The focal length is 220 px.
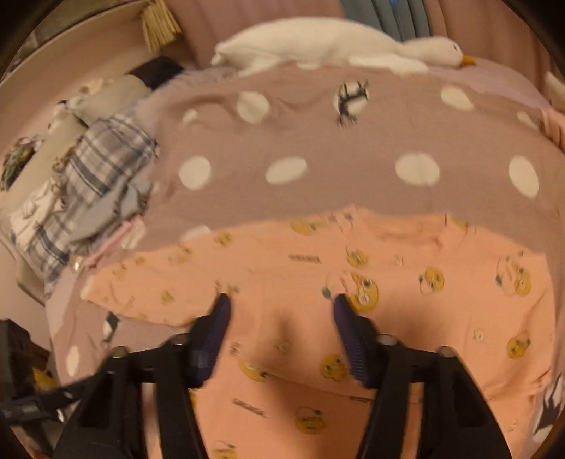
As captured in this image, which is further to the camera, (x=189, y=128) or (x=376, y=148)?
(x=189, y=128)

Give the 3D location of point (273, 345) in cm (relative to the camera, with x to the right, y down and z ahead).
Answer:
(-0.7, 8.7, 16.9)

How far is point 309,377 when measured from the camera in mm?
147

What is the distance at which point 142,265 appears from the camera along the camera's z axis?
309mm

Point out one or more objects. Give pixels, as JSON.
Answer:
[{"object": "white goose plush", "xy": [332, 42]}]

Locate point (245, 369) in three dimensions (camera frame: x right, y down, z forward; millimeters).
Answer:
(-32, 111, 166)

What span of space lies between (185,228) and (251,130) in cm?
22.8

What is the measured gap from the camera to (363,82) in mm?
297

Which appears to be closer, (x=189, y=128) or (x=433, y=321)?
(x=433, y=321)

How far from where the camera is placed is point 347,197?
259 millimetres

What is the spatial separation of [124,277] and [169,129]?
0.385 m

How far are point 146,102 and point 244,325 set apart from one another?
0.939 meters

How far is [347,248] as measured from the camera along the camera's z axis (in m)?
0.205

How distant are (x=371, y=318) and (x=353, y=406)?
2.92 inches

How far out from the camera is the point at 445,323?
0.131 metres

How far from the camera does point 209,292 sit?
0.233 meters

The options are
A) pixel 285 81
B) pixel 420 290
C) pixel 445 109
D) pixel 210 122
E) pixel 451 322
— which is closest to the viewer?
pixel 451 322

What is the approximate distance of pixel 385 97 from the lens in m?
0.277
